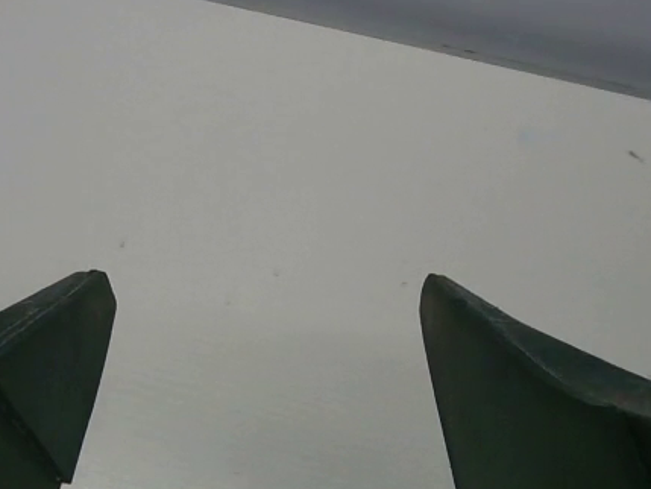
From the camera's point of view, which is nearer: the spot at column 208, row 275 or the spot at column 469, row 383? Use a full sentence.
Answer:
Of the spot at column 208, row 275 and the spot at column 469, row 383, the shallower in depth is the spot at column 469, row 383.
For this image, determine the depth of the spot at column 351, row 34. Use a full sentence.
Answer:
The depth at the spot at column 351, row 34 is 480 millimeters.
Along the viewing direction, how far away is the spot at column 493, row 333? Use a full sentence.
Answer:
Measured from the camera, the spot at column 493, row 333 is 103 millimeters away.
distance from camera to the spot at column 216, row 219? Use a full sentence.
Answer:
The distance from the camera to the spot at column 216, row 219 is 357 millimeters.
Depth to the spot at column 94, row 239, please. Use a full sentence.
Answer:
The distance from the camera to the spot at column 94, row 239 is 336 millimeters.
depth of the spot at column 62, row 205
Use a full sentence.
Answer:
From where the picture was taken, the spot at column 62, row 205 is about 345 millimeters away.
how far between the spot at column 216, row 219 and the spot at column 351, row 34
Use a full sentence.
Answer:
Between the spot at column 216, row 219 and the spot at column 351, row 34, the distance is 217 millimeters.
